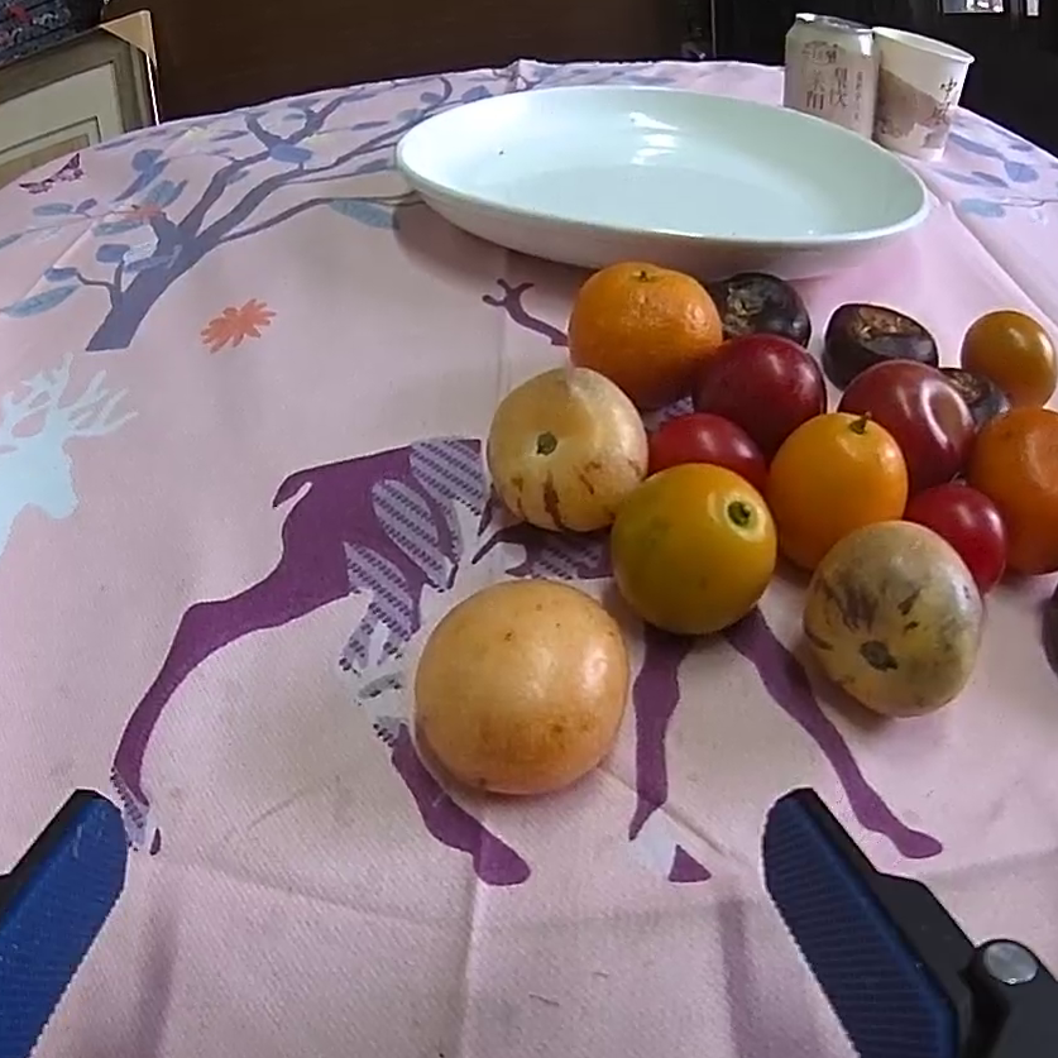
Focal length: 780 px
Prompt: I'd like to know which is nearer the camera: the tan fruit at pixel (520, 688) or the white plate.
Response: Pretty sure it's the tan fruit.

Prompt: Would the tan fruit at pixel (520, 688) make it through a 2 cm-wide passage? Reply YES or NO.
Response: NO

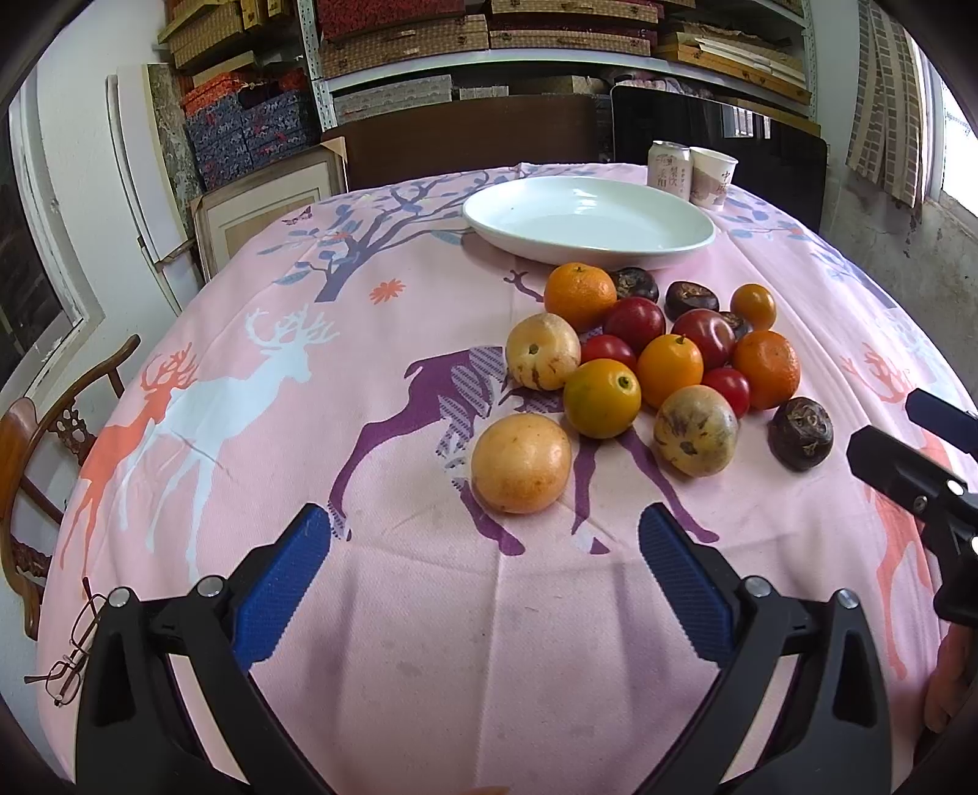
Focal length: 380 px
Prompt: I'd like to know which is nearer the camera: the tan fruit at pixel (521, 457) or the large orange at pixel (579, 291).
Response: Pretty sure it's the tan fruit.

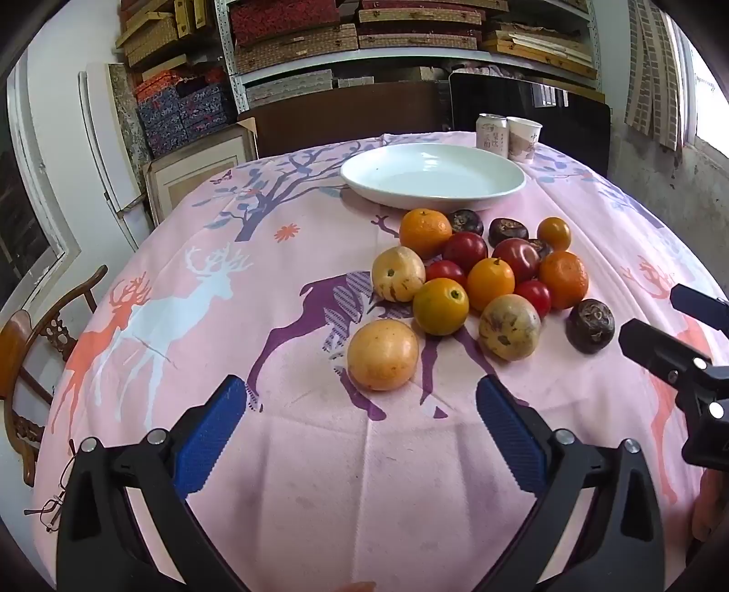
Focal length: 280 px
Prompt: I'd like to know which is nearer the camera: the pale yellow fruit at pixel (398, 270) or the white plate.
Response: Pretty sure it's the pale yellow fruit.

